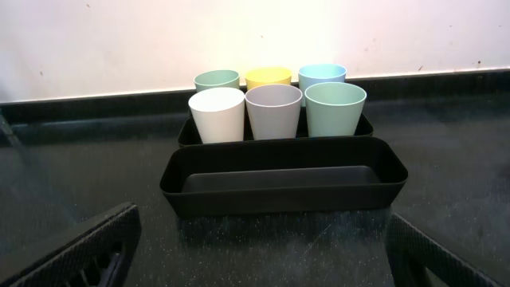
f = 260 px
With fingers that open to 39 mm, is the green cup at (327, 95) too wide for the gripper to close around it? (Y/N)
Y
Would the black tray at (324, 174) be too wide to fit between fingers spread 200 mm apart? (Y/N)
N
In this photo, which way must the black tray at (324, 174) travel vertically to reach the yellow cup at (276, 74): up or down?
up
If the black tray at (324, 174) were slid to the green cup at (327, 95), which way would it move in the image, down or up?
up
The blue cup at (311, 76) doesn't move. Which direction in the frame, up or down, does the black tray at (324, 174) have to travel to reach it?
up
